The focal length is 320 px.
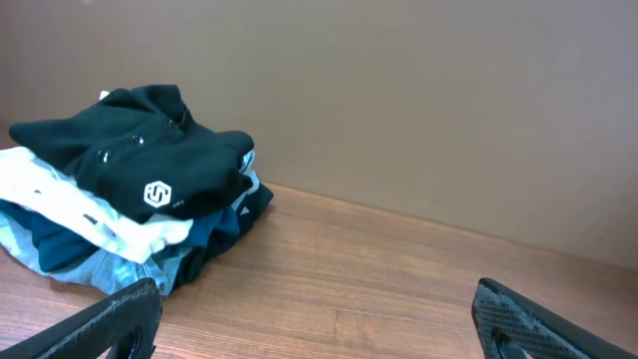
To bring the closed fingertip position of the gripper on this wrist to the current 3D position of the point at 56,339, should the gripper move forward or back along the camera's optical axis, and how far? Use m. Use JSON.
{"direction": "back", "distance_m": 0.035}

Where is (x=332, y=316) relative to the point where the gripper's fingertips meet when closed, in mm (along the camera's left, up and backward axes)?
(-17, -133, -299)

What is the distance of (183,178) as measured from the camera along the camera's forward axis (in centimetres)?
30.8

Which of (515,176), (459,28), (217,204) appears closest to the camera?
(217,204)

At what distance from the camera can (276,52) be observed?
52.1 centimetres

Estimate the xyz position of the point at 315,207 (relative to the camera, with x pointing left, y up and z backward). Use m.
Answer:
(0.008, -0.052, -0.607)

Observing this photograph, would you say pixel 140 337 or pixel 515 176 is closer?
pixel 140 337

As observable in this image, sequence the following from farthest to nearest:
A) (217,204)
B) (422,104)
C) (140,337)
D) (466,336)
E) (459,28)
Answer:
(422,104)
(459,28)
(466,336)
(217,204)
(140,337)

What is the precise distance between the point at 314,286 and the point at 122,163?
27.1cm

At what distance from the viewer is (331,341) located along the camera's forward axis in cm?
36.3

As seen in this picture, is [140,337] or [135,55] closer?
[140,337]

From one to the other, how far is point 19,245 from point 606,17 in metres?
0.826

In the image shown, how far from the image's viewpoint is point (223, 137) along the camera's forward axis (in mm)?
408

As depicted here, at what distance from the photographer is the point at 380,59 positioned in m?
0.524

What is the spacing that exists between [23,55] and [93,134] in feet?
1.262

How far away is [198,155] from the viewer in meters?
0.344

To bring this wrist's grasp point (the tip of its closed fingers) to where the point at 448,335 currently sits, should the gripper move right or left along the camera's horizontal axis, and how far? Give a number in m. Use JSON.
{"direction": "right", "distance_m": 0.168}

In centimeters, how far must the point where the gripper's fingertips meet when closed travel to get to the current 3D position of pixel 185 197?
24.2

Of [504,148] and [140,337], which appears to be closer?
[140,337]

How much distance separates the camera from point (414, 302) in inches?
17.90

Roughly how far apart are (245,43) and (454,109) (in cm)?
36.9

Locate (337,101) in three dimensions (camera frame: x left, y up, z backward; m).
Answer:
(-0.031, 0.136, -0.559)

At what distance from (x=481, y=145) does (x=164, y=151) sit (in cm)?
53.3

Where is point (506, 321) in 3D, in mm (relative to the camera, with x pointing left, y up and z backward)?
(-46, -35, -79)

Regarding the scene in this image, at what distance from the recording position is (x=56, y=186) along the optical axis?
11.89 inches

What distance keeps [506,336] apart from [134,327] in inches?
3.72

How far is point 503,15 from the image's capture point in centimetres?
48.9
